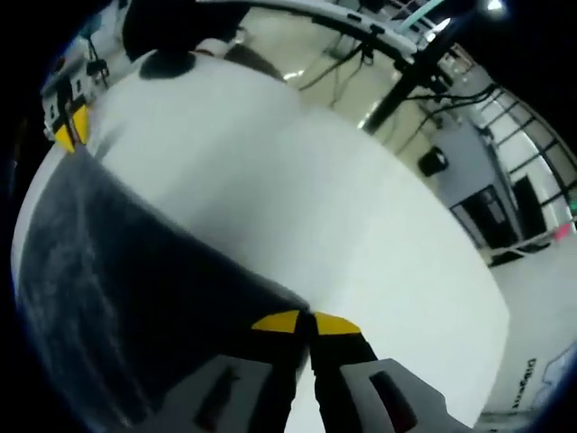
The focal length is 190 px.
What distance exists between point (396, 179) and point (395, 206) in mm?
40

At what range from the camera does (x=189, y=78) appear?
0.161m

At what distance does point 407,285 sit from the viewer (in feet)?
0.528

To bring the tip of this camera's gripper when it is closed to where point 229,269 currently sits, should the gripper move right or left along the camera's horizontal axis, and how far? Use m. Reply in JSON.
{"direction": "left", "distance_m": 0.056}

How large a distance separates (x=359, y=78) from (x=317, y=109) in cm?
259.8

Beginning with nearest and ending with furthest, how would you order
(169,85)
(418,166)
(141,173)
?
(141,173) → (169,85) → (418,166)

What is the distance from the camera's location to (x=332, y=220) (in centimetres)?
15.5

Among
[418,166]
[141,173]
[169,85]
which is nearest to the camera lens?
[141,173]

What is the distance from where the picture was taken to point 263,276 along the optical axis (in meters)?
0.123

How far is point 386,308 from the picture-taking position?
14.5 centimetres

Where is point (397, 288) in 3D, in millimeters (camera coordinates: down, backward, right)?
(58, -156, 90)

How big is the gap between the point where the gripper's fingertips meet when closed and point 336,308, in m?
0.017

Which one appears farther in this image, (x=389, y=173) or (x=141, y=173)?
(x=389, y=173)

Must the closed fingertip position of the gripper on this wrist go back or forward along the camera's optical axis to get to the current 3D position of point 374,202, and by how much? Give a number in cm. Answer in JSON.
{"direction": "forward", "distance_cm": 5.1}

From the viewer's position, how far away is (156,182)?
11.5 cm

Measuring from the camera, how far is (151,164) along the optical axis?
0.385 ft

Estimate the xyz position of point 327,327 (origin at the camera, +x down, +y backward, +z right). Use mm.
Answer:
(54, -91, 14)

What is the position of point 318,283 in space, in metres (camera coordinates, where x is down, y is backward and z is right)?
(0.042, -0.133, 0.013)

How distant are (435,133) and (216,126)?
3261mm

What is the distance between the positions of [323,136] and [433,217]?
0.177m

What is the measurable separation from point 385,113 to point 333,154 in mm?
264

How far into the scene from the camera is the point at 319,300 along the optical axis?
5.09 inches

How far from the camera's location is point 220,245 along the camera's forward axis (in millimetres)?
119

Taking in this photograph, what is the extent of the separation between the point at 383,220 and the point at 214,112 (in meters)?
0.201

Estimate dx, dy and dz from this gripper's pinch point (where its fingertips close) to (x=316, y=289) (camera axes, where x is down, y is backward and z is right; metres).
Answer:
(-0.010, -0.004, 0.000)

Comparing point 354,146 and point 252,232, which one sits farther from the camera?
point 354,146
